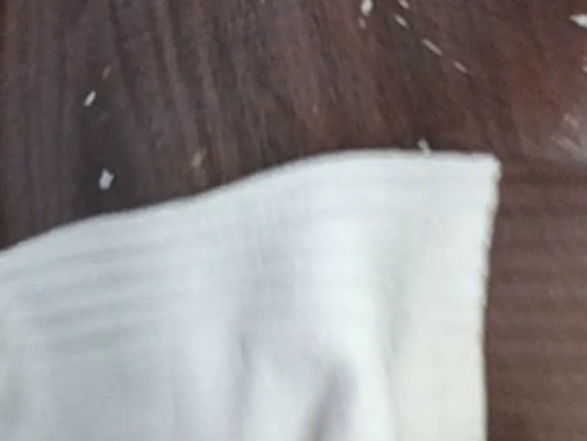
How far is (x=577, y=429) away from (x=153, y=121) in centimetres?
12.2

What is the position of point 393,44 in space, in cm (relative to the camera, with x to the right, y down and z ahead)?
(2.2, -3.9, 13.0)

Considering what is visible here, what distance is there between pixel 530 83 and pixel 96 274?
0.364 ft

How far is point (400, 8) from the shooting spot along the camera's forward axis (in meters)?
0.130

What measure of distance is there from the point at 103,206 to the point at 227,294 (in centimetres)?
3.9

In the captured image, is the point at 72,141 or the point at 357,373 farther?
the point at 72,141

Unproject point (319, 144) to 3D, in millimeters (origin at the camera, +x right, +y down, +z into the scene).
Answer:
(6, -17, 134)

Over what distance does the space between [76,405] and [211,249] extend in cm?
5.4

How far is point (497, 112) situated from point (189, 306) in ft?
0.267

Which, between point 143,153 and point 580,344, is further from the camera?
point 143,153

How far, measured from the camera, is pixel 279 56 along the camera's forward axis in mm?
136

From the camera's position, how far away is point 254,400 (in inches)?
5.12

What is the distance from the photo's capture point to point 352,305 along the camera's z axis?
0.127 meters

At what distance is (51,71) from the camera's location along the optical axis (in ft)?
0.496

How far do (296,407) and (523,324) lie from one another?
0.052 metres

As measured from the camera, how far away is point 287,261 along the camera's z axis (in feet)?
0.431

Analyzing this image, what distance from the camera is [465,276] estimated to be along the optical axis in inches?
4.94

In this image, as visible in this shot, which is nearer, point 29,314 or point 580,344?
point 580,344

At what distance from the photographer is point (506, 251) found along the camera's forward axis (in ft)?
0.405

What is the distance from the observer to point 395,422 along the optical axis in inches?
4.97

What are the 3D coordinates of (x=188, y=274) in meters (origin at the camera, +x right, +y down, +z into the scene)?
(-0.024, 0.012, 0.138)
